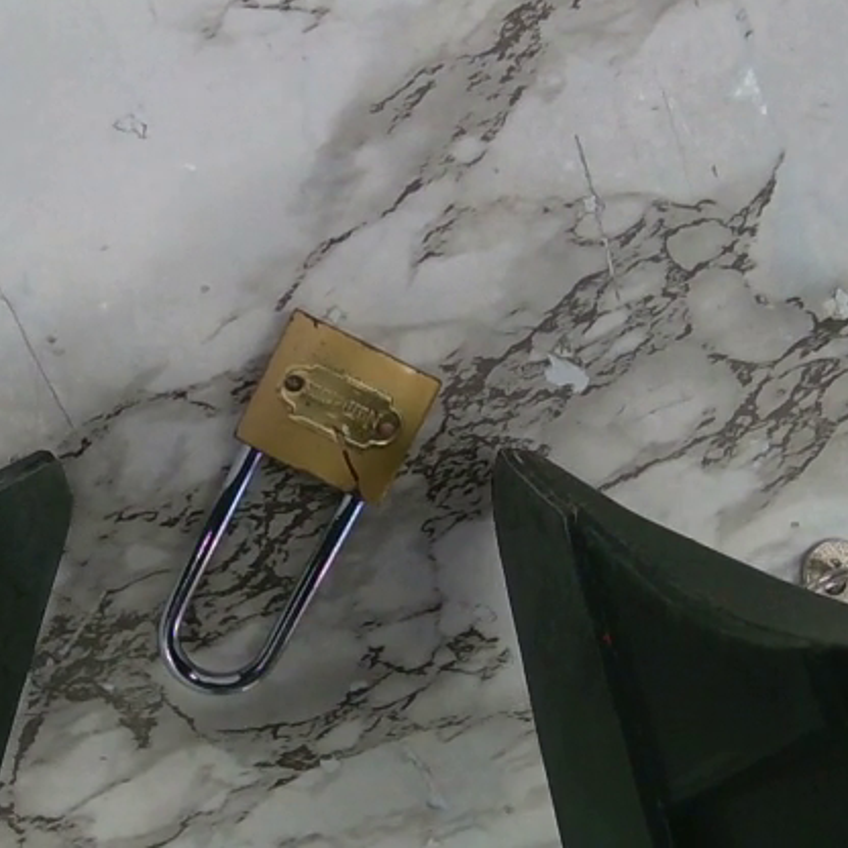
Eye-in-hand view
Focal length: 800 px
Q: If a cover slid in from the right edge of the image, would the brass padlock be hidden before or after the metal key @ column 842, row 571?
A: After
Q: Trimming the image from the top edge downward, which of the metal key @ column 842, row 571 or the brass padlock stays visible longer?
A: The metal key
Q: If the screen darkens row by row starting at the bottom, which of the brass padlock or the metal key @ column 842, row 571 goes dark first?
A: The metal key
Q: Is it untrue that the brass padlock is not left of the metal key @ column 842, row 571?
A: Yes
